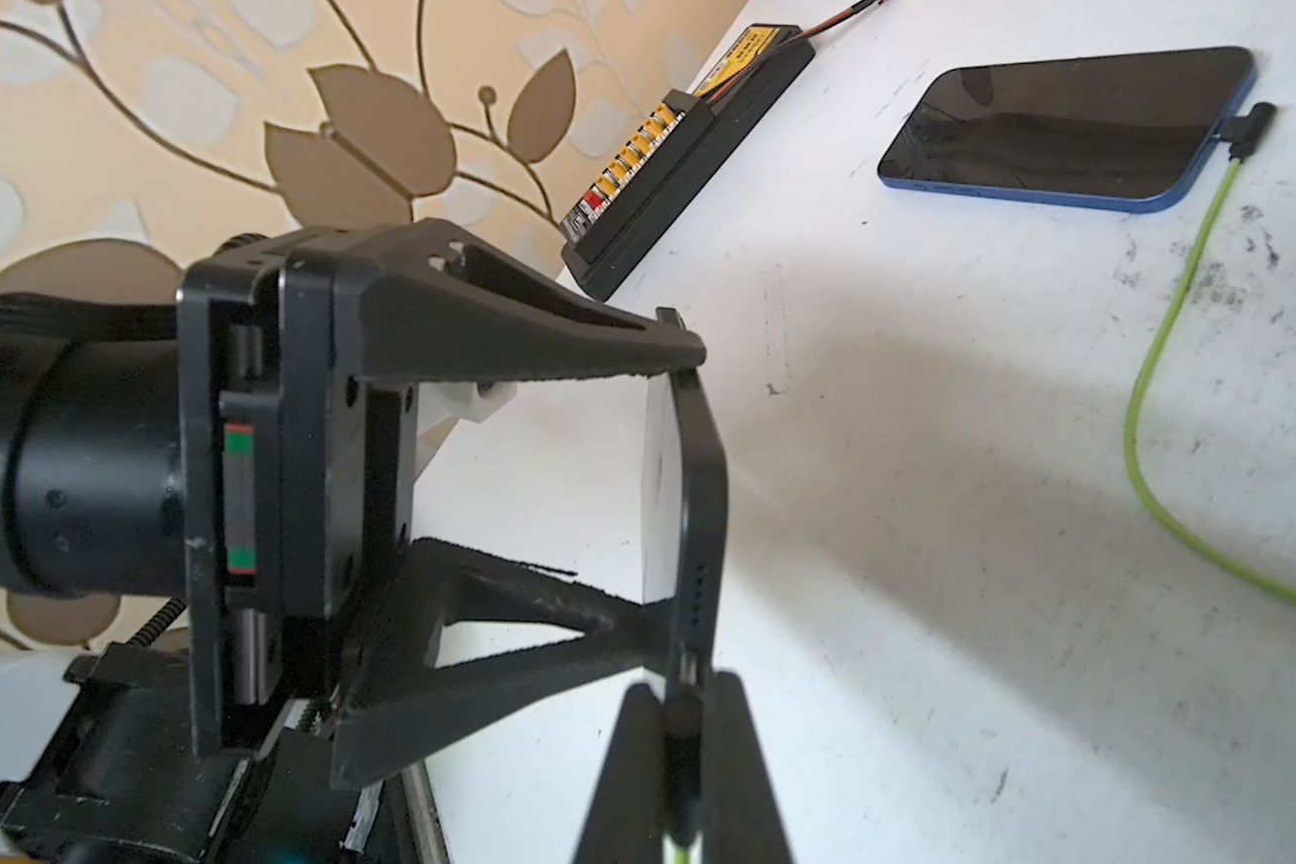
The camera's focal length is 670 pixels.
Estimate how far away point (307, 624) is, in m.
0.166
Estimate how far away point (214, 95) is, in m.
0.541
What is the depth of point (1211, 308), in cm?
21.6
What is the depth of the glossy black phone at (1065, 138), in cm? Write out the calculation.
Real size ≈ 14.8 cm
Opposite edges: (884, 153), (1217, 126)
Apparent size = √((1217 − 884)² + (153 − 126)²) = 334 px
Distance = focal length × real size ÷ apparent size = 670 × 14.8 ÷ 334 = 29.7 cm
